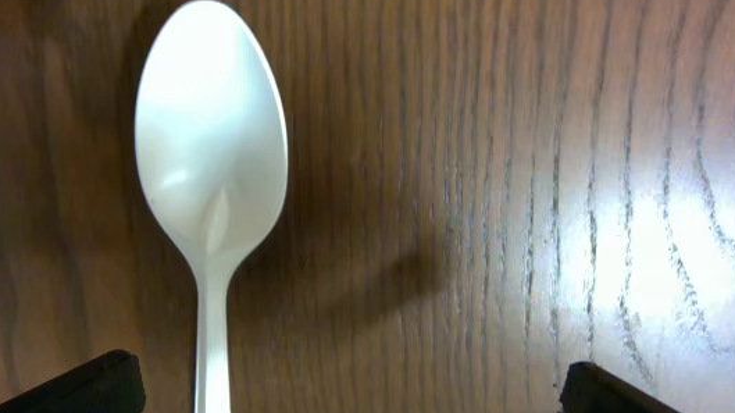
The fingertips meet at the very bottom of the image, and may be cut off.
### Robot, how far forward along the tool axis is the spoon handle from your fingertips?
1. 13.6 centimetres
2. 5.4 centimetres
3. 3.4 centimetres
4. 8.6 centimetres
3. 3.4 centimetres

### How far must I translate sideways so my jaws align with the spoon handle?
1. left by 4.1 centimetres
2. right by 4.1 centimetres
1. left by 4.1 centimetres

